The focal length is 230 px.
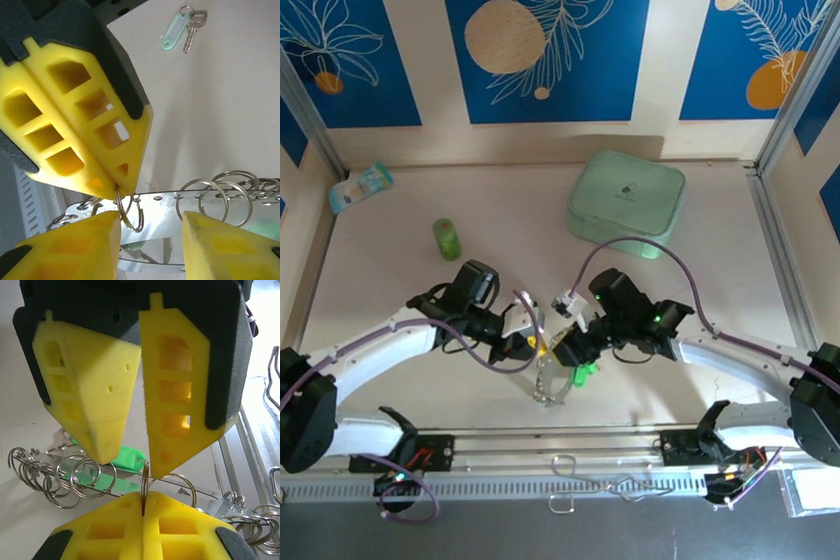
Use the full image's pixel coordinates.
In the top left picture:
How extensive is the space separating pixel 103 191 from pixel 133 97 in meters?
0.04

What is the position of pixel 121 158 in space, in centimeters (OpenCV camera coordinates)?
(-0.7, 0.7, 8.5)

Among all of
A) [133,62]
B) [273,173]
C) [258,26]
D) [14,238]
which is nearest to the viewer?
[273,173]

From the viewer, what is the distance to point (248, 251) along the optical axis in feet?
0.21

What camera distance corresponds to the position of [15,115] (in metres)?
0.08

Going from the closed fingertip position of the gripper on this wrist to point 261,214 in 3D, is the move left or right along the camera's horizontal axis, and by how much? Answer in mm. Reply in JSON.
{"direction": "right", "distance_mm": 90}

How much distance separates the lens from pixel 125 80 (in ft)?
0.24

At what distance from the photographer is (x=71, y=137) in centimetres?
8.0

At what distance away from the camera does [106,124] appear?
3.23 inches

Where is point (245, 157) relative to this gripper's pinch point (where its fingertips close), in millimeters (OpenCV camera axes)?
(88, -19, 103)

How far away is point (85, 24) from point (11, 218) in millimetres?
355

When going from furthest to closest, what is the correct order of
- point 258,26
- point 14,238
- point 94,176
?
1. point 14,238
2. point 258,26
3. point 94,176

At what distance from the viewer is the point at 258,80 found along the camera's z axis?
20.7 centimetres

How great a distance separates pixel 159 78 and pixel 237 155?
0.12 meters

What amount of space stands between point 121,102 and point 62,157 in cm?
3.2

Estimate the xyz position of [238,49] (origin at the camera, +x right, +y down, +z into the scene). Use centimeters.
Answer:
(9.8, -9.1, 22.4)

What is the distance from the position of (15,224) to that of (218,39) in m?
0.36

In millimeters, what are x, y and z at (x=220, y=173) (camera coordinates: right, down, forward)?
(72, 30, 204)

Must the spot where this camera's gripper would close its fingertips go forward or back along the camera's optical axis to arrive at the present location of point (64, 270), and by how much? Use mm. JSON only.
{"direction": "back", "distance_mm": 34}

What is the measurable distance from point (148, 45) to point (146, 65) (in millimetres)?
30

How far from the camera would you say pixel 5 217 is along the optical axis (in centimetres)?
34.7

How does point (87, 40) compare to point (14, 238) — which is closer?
point (87, 40)

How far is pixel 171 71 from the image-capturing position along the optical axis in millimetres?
259

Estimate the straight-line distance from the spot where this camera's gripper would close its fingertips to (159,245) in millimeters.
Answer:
140

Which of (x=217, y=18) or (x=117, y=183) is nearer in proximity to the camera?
(x=117, y=183)

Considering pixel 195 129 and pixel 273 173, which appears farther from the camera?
pixel 195 129

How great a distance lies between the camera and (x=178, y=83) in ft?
0.82
